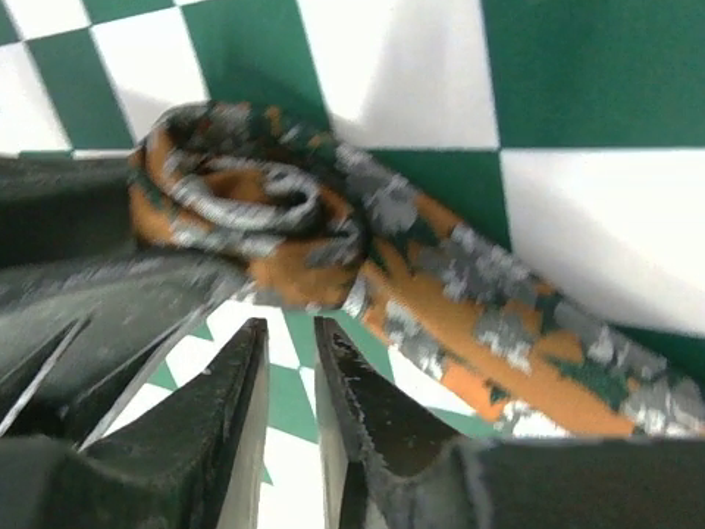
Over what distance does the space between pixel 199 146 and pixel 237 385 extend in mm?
57

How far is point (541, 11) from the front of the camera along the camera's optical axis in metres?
0.105

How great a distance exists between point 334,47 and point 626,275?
72mm

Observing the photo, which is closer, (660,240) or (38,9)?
(660,240)

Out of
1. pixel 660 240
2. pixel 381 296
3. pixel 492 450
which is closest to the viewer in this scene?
pixel 492 450

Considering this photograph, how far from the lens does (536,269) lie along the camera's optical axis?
5.22 inches

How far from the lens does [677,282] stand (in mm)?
118

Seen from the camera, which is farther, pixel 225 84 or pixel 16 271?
pixel 225 84

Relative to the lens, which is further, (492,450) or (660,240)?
(660,240)

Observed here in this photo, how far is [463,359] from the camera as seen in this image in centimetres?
13.9

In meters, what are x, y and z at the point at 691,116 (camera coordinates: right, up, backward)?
(0.052, 0.023, -0.102)

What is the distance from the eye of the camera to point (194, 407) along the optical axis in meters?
0.090

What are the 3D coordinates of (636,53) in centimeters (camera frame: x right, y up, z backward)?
(4.4, 3.3, -10.1)

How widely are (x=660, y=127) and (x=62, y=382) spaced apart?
13.8 cm

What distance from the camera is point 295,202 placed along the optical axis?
13.1 cm

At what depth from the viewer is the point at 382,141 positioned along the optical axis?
0.444 ft

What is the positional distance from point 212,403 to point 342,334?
0.045m

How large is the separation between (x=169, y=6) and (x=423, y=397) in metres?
0.118

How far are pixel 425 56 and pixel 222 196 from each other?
47 mm

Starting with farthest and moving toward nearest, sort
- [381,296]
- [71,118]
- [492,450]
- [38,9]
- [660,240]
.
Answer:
[71,118]
[38,9]
[381,296]
[660,240]
[492,450]

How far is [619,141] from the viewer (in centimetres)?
11.0

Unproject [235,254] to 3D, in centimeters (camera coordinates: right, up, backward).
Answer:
(-2.5, 0.2, -13.1)

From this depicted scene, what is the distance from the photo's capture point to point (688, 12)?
9.5cm
